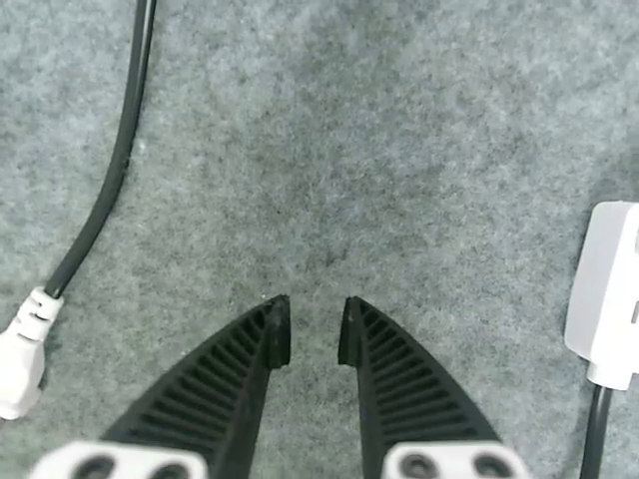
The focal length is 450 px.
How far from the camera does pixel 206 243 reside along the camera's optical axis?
14.8cm

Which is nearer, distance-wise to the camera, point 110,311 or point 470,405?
point 470,405

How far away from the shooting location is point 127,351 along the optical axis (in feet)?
0.487

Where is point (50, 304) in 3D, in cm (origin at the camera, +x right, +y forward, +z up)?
(-8.4, 13.7, -2.0)

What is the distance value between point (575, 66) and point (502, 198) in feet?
0.161

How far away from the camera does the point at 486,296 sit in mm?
151

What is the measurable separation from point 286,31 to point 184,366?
10.7 cm

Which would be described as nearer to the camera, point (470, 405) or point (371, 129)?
point (470, 405)

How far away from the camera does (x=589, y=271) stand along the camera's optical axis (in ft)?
0.465

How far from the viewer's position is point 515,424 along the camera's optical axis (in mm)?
153

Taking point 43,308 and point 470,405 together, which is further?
point 43,308

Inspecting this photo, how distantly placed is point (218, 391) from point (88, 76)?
0.113 metres

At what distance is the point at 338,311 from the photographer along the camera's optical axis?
150 mm

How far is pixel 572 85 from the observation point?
5.84 inches

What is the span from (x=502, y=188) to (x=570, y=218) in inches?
0.98

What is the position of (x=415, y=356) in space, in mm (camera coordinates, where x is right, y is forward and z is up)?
(20, 103, -27)

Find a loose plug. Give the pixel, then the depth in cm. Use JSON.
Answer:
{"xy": [20, 372], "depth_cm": 13.6}

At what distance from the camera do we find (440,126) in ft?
0.485
